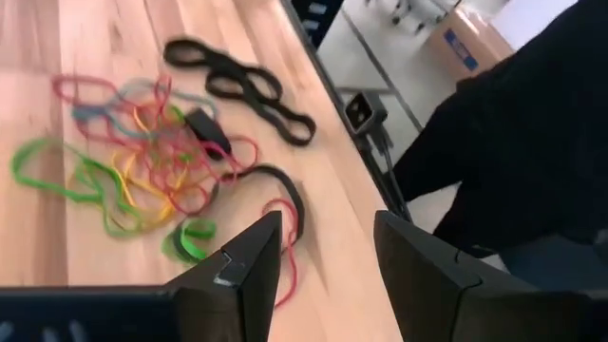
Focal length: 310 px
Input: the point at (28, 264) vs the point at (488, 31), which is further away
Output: Given the point at (28, 264) and the point at (488, 31), the farther one from the lens is the point at (488, 31).
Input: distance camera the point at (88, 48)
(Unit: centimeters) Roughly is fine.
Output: In this image, the depth of the point at (88, 48) is roughly 32 cm.
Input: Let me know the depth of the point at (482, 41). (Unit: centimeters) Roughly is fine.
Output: In camera coordinates, the point at (482, 41) has a depth of 251 cm.
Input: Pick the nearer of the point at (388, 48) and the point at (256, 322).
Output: Of the point at (388, 48) and the point at (256, 322), nearest the camera position is the point at (256, 322).
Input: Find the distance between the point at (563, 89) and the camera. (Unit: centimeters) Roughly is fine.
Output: The point at (563, 89) appears at a camera distance of 46 cm.
